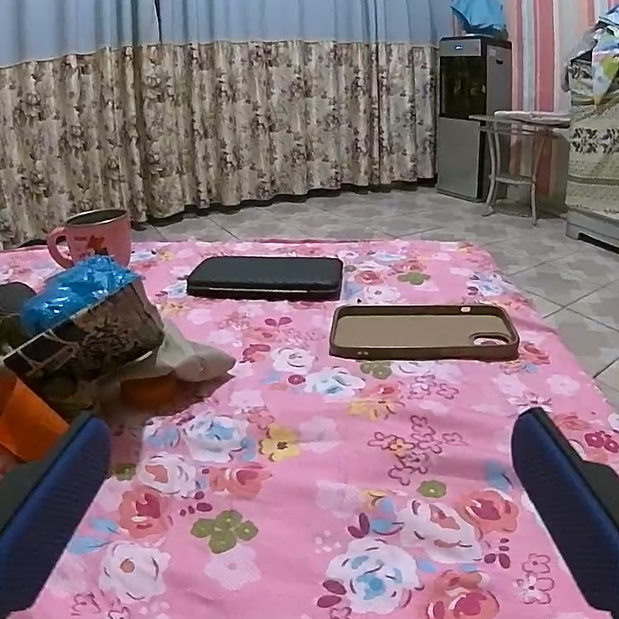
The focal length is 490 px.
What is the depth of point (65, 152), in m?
2.15
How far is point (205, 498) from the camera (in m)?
0.22
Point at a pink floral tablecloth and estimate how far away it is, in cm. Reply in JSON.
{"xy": [308, 581], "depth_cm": 17.7}
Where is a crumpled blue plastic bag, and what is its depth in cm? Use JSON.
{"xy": [75, 289], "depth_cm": 28.6}
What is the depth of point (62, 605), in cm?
15.2
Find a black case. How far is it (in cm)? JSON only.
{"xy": [264, 277], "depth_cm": 47.5}
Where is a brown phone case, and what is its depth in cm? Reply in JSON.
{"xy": [422, 332], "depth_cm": 38.5}
